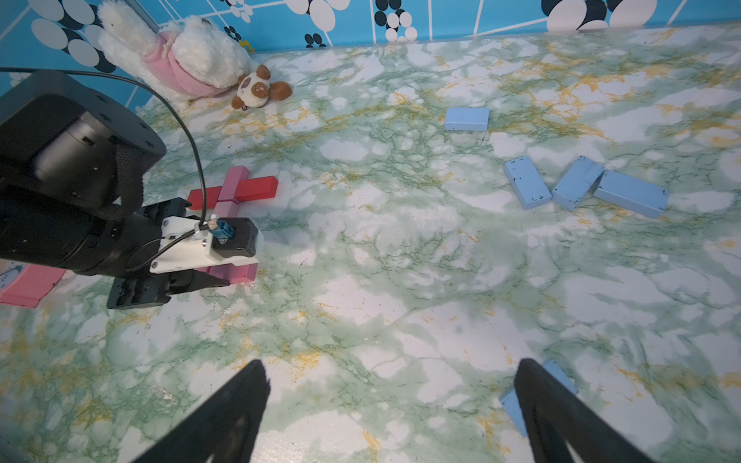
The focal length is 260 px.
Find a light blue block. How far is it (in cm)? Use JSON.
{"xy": [644, 198], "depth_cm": 27.7}
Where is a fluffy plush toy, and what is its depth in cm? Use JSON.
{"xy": [256, 89], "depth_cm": 47.4}
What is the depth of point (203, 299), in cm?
34.3
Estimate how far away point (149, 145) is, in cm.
21.0
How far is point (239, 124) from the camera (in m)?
0.491
